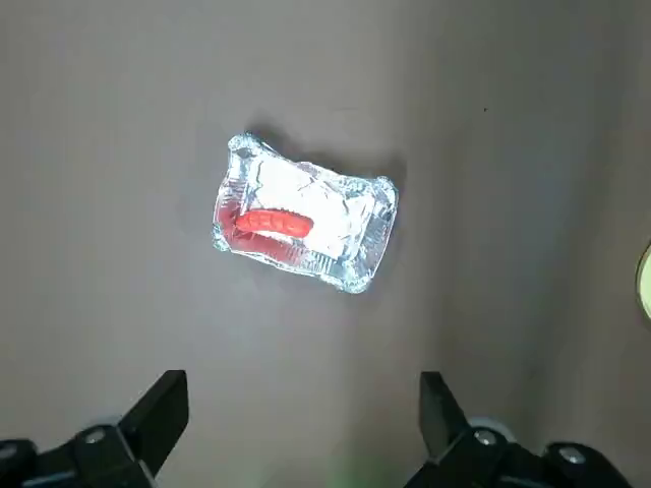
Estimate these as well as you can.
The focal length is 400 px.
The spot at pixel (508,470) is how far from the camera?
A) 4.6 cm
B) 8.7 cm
B

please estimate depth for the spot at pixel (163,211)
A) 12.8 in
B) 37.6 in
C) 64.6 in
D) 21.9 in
D

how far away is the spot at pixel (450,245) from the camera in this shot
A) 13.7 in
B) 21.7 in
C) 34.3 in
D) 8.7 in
B

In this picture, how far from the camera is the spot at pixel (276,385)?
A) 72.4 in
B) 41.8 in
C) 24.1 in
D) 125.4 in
C

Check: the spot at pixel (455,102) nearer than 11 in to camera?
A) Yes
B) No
B

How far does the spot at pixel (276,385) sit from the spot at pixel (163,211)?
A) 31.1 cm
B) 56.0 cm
A

